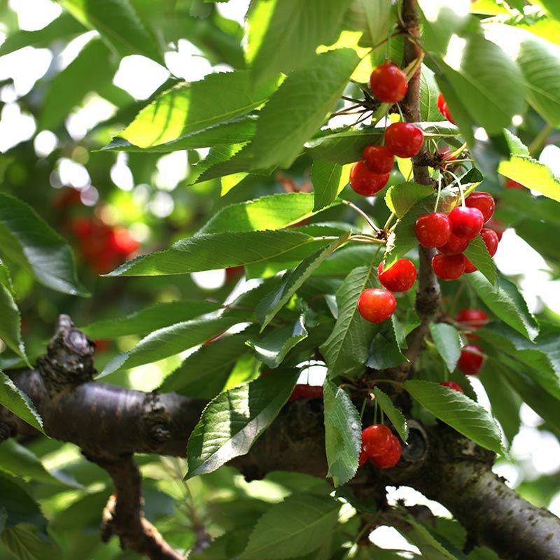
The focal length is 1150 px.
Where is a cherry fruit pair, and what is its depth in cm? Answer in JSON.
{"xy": [380, 446], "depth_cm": 65.2}
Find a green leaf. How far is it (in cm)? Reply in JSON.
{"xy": [222, 252], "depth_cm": 63.1}
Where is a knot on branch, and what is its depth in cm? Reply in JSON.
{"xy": [67, 358], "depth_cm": 77.4}
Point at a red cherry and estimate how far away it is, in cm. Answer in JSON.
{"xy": [388, 83], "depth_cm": 55.3}
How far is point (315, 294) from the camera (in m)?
0.732
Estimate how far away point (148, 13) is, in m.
0.760
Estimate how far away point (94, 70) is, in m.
1.035
